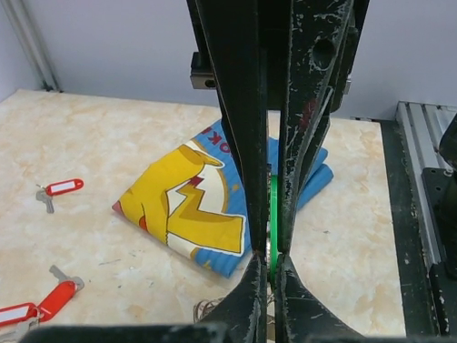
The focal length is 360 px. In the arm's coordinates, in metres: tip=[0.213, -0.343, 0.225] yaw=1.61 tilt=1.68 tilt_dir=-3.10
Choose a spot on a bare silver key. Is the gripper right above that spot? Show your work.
Bare silver key: pixel (3, 338)
Going straight down, the gripper lands at: (273, 264)
Error right in the picture ≈ -0.270 m
Error up in the picture ≈ 0.067 m (as if seen from straight overhead; perspective puts the point's pixel below the landing spot)
Picture right, in the arm's axes = (cos(yaw), sin(yaw)) = (cos(1.61), sin(1.61)) = (-0.039, 0.999)
Picture up, in the arm's axes = (-sin(yaw), cos(yaw)) = (-0.999, -0.039)
Move = error right * picture right + error up * picture up = -0.270 * (-0.039, 0.999) + 0.067 * (-0.999, -0.039) = (-0.056, -0.272) m
Target = tip + move = (0.213, -0.343) + (-0.056, -0.272) = (0.157, -0.615) m
Distance to move = sqrt((-0.056)^2 + (-0.272)^2) = 0.278 m
Lined up (within 0.02 m)? 0.278 >= 0.02, so no
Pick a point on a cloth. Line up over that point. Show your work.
Cloth: pixel (188, 200)
Going straight down, the gripper lands at: (273, 264)
Error right in the picture ≈ -0.116 m
Error up in the picture ≈ 0.244 m
Picture right, in the arm's axes = (cos(yaw), sin(yaw)) = (cos(1.61), sin(1.61)) = (-0.039, 0.999)
Picture up, in the arm's axes = (-sin(yaw), cos(yaw)) = (-0.999, -0.039)
Move = error right * picture right + error up * picture up = -0.116 * (-0.039, 0.999) + 0.244 * (-0.999, -0.039) = (-0.239, -0.125) m
Target = tip + move = (0.213, -0.343) + (-0.239, -0.125) = (-0.026, -0.468) m
Distance to move = sqrt((-0.239)^2 + (-0.125)^2) = 0.270 m
Lined up before the move (within 0.02 m)? 0.270 >= 0.02, so no
